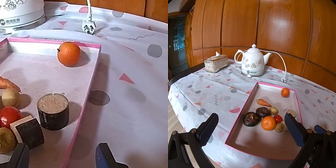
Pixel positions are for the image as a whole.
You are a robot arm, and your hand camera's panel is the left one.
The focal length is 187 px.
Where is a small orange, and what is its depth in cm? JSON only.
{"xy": [69, 53], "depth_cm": 27.8}
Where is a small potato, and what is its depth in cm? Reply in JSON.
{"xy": [11, 97], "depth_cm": 21.8}
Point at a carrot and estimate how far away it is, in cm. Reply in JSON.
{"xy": [0, 81], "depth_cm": 25.7}
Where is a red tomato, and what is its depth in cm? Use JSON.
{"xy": [9, 116], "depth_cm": 19.4}
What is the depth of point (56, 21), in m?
0.460
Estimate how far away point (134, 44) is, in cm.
34.2
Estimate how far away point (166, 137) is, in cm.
19.5
